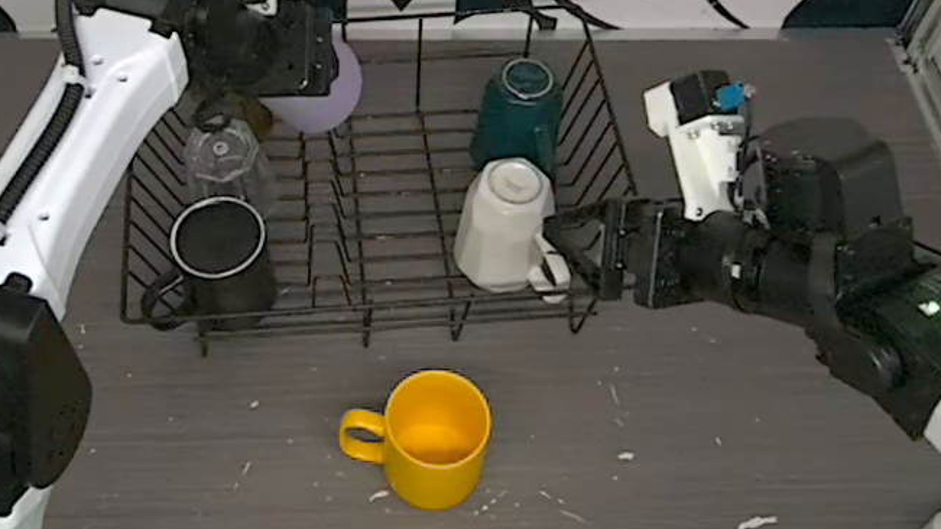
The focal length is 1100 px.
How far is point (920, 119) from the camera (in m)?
1.202
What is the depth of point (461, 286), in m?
1.008
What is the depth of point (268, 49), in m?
0.789
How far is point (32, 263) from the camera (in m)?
0.535
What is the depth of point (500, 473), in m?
0.907
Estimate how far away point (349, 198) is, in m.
1.061
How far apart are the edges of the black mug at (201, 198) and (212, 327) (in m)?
0.119
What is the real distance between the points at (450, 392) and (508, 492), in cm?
11.8
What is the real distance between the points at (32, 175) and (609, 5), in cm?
84.5
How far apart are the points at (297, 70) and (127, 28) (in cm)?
20.1
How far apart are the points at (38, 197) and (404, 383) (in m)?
0.402
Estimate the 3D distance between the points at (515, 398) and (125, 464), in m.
0.340
